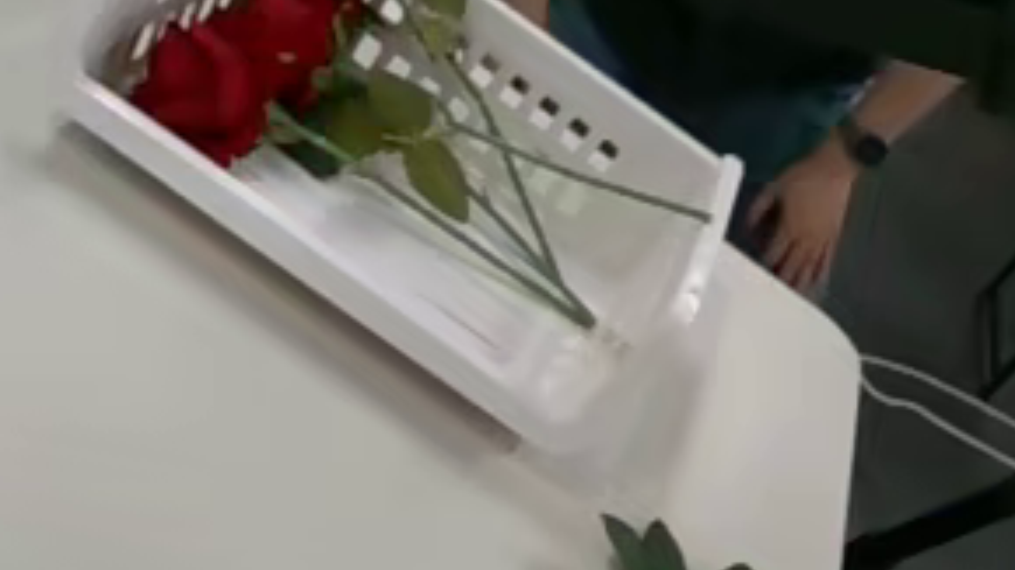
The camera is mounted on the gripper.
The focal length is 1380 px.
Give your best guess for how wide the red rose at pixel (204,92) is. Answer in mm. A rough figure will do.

~72mm.

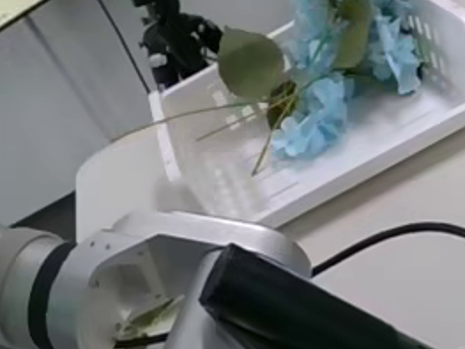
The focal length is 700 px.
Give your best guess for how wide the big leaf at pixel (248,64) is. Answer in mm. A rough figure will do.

~90mm.

